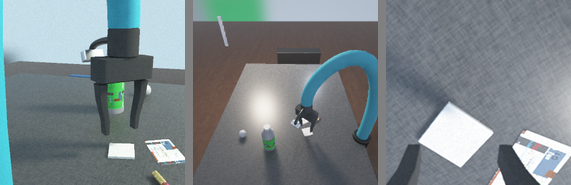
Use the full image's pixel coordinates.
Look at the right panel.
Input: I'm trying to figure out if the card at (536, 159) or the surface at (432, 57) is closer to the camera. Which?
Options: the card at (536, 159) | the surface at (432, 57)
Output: the surface at (432, 57)
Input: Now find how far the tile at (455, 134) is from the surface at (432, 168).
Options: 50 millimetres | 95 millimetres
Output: 50 millimetres
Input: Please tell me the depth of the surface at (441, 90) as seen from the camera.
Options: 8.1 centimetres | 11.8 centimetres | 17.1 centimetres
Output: 17.1 centimetres
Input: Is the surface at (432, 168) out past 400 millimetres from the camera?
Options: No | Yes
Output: No
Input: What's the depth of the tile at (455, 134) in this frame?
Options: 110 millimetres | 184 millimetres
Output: 184 millimetres
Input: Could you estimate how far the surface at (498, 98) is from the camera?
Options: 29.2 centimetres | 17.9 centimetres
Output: 17.9 centimetres
